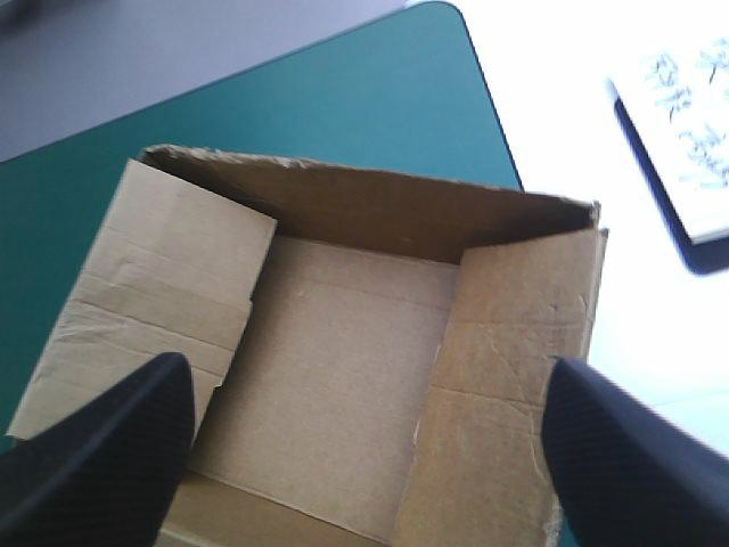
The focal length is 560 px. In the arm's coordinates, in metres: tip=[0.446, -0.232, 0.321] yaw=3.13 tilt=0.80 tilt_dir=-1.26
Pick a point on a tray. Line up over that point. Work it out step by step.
Tray: pixel (341, 343)
Going straight down, the gripper lands at: (487, 451)
Offset right in the image ≈ -0.097 m
Offset up in the image ≈ 0.071 m
Image right, in the arm's axes = (cos(yaw), sin(yaw)) = (cos(3.13), sin(3.13)) = (-1.000, 0.012)
Image up, in the arm's axes = (-sin(yaw), cos(yaw)) = (-0.012, -1.000)
Move = offset right * image right + offset up * image up = -0.097 * (-1.000, 0.012) + 0.071 * (-0.012, -1.000) = (0.096, -0.072) m
Goal = tip + move = (0.446, -0.232) + (0.096, -0.072) = (0.542, -0.304) m
Distance to move = sqrt(0.096^2 + (-0.072)^2) = 0.120 m
Lined up already (within 0.02 m)? 0.120 >= 0.02, so no
